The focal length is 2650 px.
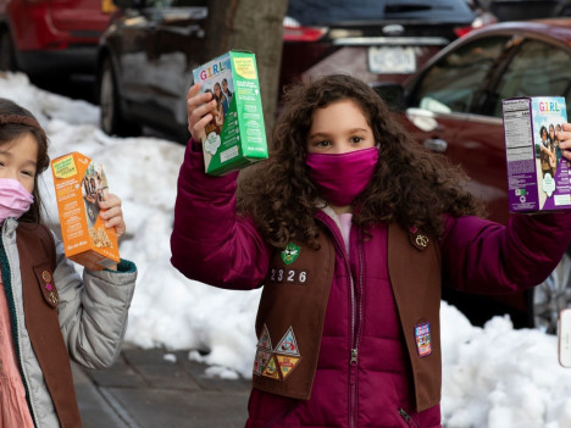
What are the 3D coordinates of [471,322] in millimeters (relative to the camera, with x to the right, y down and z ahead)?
(1007, 588, 14368)

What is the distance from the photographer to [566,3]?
3426 centimetres

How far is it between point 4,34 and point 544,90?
19.0 metres

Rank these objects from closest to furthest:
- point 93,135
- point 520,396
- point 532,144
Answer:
point 532,144 < point 520,396 < point 93,135

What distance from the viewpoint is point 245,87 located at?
5.28 metres

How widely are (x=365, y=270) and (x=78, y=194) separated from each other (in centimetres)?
70

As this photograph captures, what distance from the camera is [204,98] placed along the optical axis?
543 cm

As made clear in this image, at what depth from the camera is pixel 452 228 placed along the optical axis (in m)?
6.26

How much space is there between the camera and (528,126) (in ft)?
18.4

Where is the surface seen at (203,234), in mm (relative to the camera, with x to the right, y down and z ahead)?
(-174, 44, 5617)

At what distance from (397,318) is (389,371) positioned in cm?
12

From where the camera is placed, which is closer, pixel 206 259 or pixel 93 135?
pixel 206 259

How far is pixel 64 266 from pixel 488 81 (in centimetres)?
847

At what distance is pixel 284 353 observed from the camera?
233 inches

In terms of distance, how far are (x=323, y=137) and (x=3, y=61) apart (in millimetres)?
26147

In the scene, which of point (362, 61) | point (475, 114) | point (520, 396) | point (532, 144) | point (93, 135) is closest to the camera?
point (532, 144)

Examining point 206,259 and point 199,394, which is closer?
point 206,259

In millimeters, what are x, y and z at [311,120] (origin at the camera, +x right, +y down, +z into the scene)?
(60, -216, 6104)

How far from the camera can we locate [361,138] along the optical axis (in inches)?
239

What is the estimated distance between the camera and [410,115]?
14.5 metres

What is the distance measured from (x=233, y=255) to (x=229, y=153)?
22.4 inches

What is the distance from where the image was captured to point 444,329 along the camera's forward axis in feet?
39.1

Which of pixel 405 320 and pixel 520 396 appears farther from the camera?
pixel 520 396
